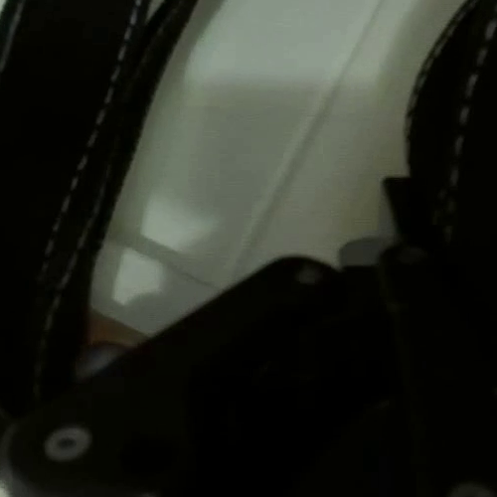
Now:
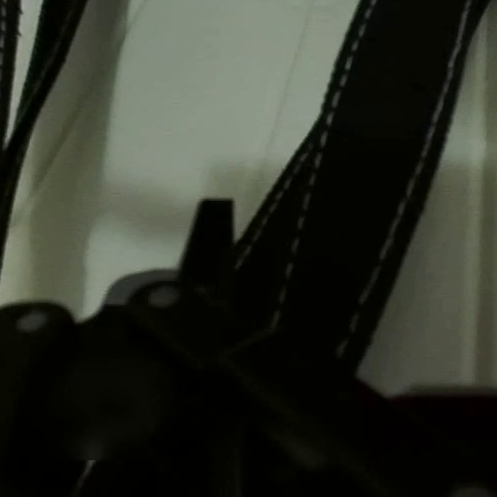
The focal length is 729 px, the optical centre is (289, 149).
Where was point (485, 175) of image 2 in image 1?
out of view
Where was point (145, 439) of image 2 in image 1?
on the gripper
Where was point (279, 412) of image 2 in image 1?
on the gripper
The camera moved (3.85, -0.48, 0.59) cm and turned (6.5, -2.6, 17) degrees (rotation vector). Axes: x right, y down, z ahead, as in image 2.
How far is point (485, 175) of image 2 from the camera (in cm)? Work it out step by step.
Match in image 1: out of view, so can't triangulate
Depth by eye: about 27.2 cm
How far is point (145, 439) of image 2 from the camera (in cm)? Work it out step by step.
Match in image 1: it moves with the camera, so can't triangulate
Depth by eye: about 11.6 cm
